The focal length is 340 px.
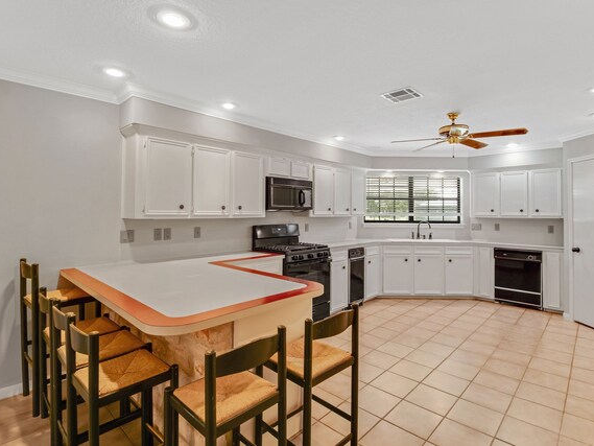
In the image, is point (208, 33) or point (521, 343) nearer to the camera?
point (208, 33)

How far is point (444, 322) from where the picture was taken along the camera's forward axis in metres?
4.46

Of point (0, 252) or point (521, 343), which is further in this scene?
point (521, 343)

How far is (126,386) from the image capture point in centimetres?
157

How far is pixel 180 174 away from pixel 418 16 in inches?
97.8

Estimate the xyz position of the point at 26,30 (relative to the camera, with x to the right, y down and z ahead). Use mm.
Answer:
(-1690, -1202, 2200)

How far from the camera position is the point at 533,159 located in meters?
5.21

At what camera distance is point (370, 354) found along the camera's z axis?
3427mm

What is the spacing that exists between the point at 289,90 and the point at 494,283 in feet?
14.8

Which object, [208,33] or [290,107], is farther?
[290,107]

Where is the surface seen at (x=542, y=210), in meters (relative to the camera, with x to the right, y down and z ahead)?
(3.71, -0.19, 5.07)

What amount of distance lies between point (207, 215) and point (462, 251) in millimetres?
4226

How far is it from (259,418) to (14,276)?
238 cm

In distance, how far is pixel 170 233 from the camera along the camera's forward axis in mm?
3633

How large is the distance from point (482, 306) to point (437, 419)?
341 cm

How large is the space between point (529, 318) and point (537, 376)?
2.00 metres

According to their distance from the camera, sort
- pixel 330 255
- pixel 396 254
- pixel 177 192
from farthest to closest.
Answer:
1. pixel 396 254
2. pixel 330 255
3. pixel 177 192

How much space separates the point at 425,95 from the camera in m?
3.19

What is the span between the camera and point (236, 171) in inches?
155

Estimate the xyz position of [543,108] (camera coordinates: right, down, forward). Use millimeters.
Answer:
(2571, -1199, 3494)

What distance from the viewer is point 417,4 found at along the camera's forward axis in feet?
6.07

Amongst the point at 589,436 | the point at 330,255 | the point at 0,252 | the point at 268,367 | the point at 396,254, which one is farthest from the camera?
the point at 396,254

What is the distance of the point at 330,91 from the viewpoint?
3.17 meters
